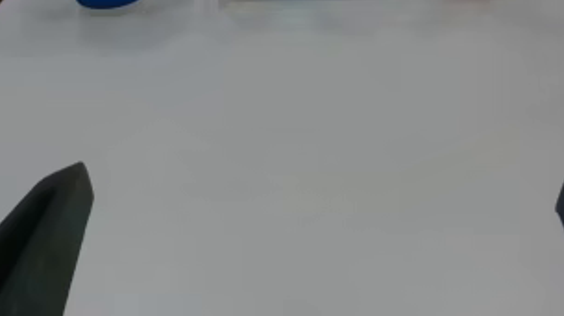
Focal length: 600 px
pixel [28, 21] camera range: 19.6 in
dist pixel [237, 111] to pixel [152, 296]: 6.1 in
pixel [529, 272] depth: 11.2 in
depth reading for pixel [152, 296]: 10.9 in
